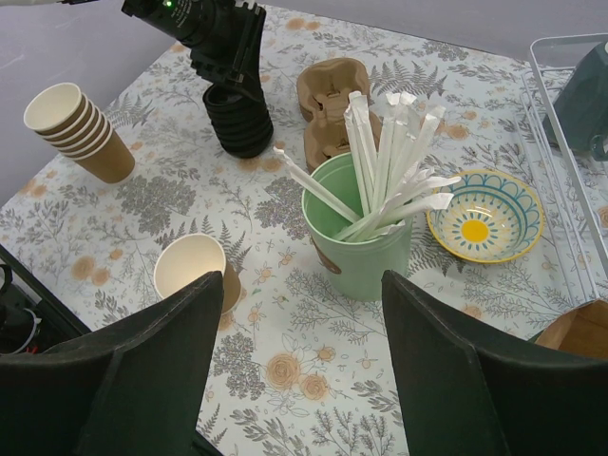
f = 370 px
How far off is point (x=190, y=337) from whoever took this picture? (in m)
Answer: Roughly 0.108 meters
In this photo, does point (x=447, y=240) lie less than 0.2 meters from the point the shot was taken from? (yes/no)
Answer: No
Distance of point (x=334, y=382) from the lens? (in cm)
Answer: Roughly 41.9 centimeters
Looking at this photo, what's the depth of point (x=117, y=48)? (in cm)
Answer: Roughly 75.9 centimeters
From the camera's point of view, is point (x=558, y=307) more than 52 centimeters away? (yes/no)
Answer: No
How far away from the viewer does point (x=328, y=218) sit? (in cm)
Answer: Roughly 42.4 centimeters
